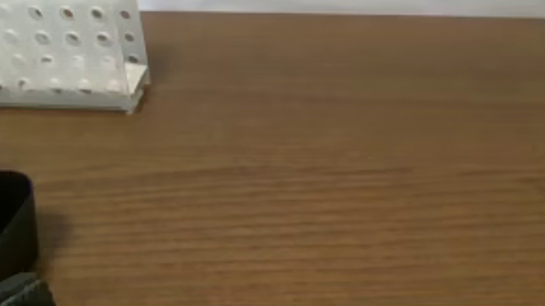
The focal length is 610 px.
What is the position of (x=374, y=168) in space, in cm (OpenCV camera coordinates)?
(6.9, 1.0, 40.5)

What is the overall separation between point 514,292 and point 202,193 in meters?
0.196

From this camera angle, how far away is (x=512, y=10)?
0.590m

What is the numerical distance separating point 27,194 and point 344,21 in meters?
0.361

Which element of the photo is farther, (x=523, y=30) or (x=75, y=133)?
(x=523, y=30)

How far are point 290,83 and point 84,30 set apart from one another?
0.160m

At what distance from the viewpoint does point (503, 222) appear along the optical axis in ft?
1.167

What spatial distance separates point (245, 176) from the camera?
1.335 feet

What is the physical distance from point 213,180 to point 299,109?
0.335 feet

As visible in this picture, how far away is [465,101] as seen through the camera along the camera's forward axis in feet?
1.536

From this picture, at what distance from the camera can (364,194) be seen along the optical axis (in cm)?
38.4

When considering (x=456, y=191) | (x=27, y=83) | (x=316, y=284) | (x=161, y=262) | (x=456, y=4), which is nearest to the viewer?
(x=316, y=284)

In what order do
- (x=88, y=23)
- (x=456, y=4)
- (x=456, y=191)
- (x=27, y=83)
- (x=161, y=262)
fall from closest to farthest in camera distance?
(x=161, y=262)
(x=456, y=191)
(x=88, y=23)
(x=27, y=83)
(x=456, y=4)

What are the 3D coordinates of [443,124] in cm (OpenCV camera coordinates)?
(12.9, -2.2, 44.5)

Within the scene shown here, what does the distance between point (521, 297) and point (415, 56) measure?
0.276m

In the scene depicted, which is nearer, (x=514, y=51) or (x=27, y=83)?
(x=27, y=83)

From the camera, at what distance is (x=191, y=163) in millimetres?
422

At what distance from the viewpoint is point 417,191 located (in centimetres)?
38.5

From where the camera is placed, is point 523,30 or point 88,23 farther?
point 523,30

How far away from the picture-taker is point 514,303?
0.306 meters

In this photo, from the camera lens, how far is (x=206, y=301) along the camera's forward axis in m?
0.323

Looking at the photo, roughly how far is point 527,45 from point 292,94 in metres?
0.234

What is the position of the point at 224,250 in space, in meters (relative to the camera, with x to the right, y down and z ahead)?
(-0.025, 0.055, 0.352)
